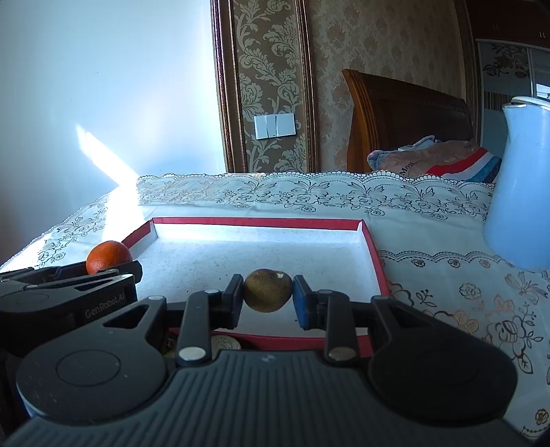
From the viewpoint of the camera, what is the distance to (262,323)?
222mm

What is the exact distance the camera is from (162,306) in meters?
0.081

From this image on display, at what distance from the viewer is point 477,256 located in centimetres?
25.9

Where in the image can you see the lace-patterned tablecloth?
(447, 282)

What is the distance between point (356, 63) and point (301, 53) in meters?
0.390

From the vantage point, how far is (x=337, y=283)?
262mm

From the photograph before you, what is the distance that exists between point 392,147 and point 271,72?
0.722 metres

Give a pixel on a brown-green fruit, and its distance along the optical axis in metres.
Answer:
[268, 291], 0.126 metres

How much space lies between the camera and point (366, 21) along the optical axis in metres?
1.020

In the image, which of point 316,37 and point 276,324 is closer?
point 276,324

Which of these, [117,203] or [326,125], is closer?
[117,203]

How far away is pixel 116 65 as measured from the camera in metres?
0.655

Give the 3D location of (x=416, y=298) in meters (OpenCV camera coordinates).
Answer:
(0.153, 0.084, 0.222)

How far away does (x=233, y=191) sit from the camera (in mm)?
562

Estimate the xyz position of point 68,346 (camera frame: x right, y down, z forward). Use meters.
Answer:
(-0.053, 0.035, 0.046)

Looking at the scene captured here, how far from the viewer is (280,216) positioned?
42.8 centimetres

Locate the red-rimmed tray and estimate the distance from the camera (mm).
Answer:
[368,240], 284 mm

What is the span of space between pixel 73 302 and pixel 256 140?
35.89 inches

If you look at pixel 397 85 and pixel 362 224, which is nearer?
pixel 362 224

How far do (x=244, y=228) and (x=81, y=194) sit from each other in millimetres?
765
